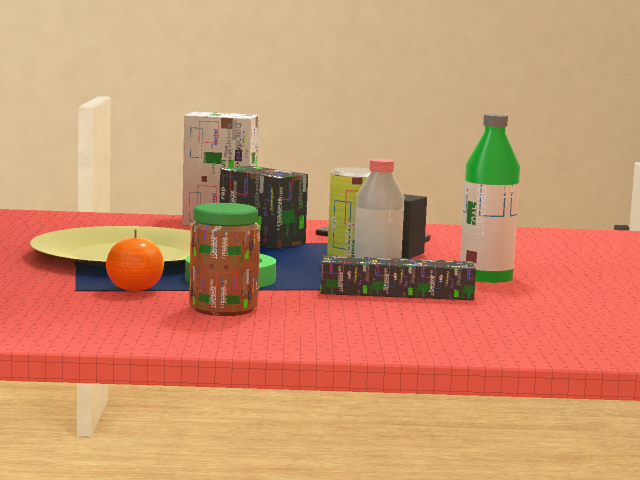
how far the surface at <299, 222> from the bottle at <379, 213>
0.7 ft.
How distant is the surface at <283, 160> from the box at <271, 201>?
9.3 ft.
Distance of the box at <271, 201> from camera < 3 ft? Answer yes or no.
No.
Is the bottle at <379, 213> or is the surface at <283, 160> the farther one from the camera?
The surface at <283, 160>.
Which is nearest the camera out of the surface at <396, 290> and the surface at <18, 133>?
The surface at <396, 290>.
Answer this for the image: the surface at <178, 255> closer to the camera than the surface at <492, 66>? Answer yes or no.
Yes.
